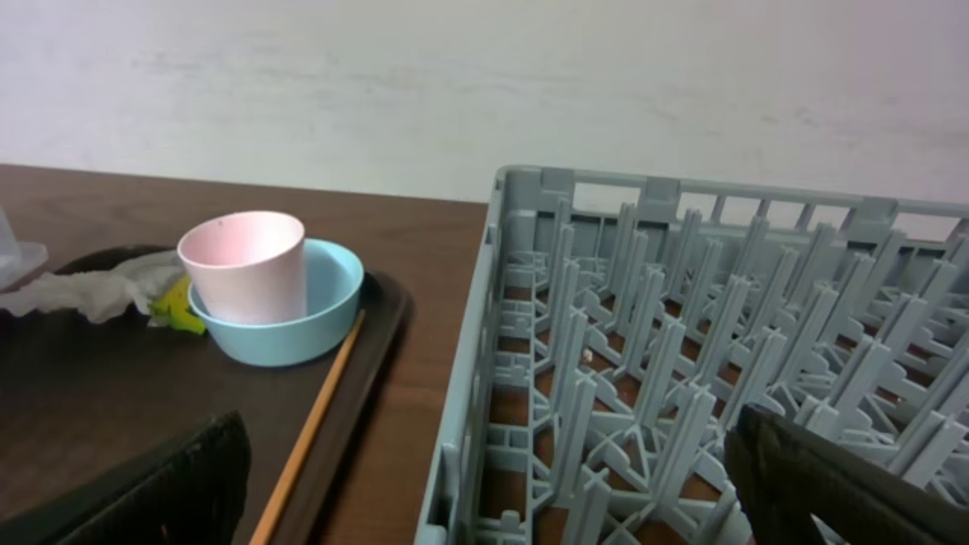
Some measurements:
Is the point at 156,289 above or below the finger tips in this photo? above
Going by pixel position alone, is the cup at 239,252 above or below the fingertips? above
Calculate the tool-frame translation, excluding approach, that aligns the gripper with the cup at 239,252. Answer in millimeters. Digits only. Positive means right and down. [-172, 61]
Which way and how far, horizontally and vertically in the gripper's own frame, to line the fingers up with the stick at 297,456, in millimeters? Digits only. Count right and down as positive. [-104, 140]
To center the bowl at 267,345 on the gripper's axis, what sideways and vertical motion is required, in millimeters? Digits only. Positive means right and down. [-142, 109]
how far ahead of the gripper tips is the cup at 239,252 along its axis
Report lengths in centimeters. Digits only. 24.8
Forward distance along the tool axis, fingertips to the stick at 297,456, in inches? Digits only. 5.4
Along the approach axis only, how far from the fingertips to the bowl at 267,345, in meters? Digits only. 0.201
